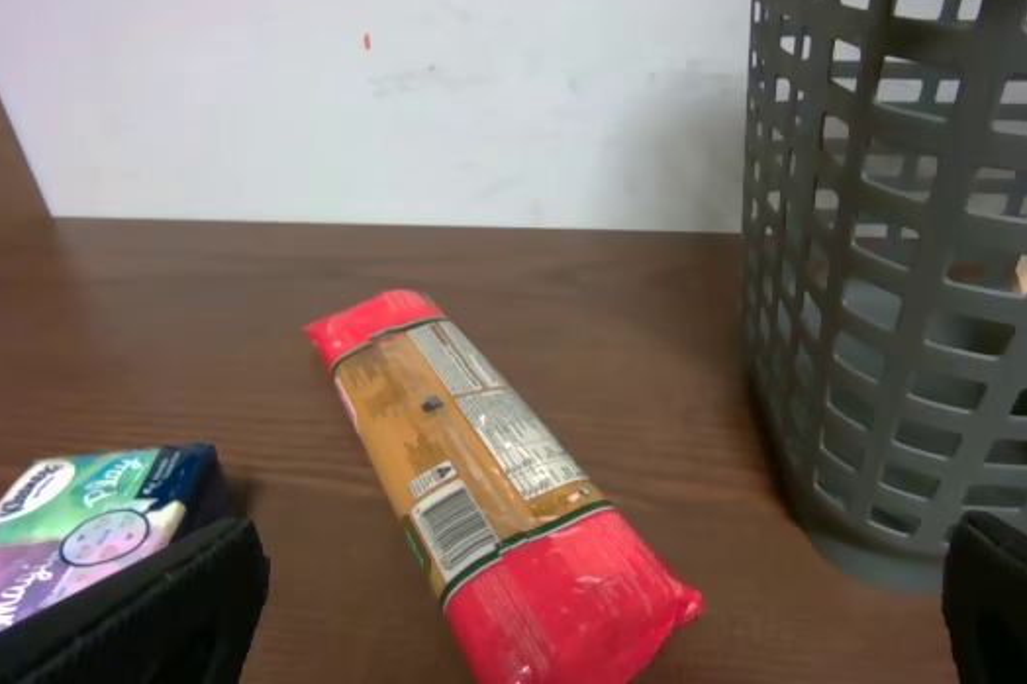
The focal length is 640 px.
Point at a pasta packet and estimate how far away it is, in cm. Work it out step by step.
Position in the image: (492, 490)
Endpoints: (416, 551), (548, 432)
Apparent size = √((548 - 416)² + (551 - 432)²) = 178 px
Real size ≈ 8.4 cm
Distance = focal length × real size / apparent size = 640 × 8.4 / 178 = 30.2 cm
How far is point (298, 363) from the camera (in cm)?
42.5
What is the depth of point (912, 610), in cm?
26.6
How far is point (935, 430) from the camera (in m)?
0.22
